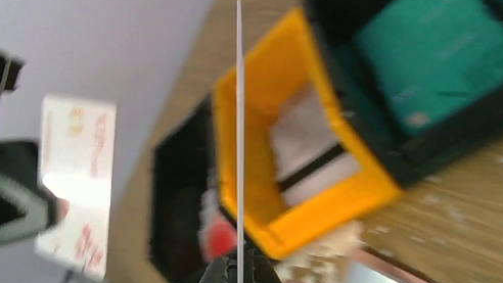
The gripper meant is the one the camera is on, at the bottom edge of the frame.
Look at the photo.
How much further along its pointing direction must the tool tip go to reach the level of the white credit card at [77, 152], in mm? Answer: Estimated 106 mm.
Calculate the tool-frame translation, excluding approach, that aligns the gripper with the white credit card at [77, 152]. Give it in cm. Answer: Go 8.2 cm to the left and 2.2 cm down.
